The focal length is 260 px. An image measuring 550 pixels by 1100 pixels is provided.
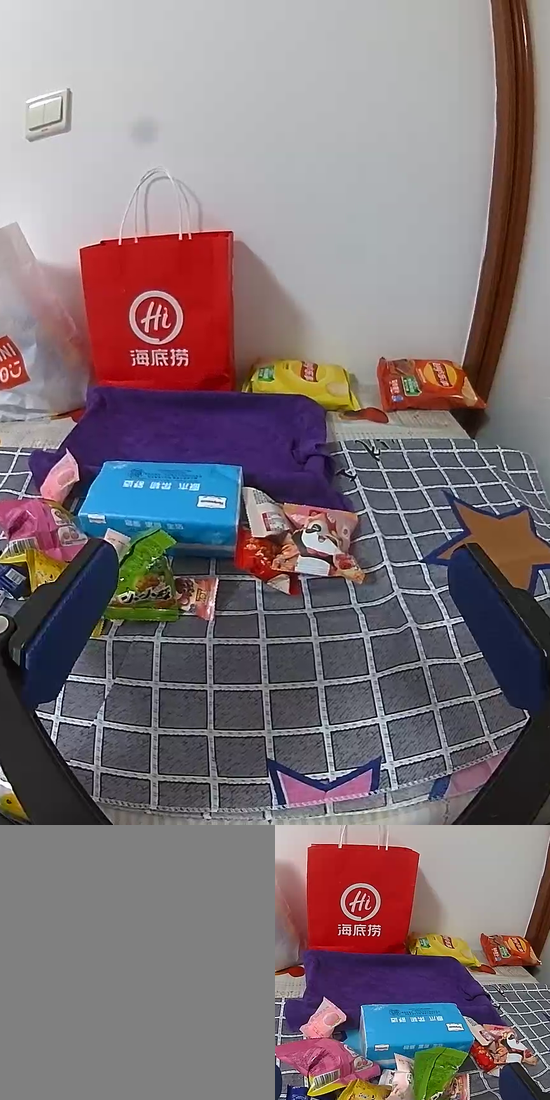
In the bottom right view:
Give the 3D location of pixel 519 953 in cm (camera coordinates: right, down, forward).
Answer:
(32.4, -3.2, 74.6)

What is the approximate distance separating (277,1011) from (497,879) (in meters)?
0.666

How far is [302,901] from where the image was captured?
589 millimetres

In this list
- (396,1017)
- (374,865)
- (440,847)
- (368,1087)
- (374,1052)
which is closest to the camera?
(368,1087)

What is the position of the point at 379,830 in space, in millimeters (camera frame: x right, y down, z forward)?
(-72, -315, 558)

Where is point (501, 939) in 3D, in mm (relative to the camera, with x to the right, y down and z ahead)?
(275, -76, 774)

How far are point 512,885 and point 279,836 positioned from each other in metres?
0.655

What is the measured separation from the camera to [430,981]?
571 millimetres

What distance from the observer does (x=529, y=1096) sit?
0.077 metres

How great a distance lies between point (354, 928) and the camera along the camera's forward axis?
1.848ft

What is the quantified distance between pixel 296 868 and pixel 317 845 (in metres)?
0.083

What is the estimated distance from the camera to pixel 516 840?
0.663 metres

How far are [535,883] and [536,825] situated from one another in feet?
0.628

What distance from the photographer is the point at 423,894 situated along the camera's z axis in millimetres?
680

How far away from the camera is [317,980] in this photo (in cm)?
46.6

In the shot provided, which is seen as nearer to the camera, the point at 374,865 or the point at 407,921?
the point at 374,865

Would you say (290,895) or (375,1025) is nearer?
(375,1025)

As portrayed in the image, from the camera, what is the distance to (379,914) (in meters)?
0.561

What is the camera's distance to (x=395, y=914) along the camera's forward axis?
57.0 centimetres

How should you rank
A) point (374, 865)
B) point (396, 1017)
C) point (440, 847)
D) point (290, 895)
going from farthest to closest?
point (440, 847)
point (290, 895)
point (374, 865)
point (396, 1017)

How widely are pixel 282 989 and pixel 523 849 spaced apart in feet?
2.435

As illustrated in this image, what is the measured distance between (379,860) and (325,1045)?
0.376 metres

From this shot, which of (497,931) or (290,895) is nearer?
(290,895)
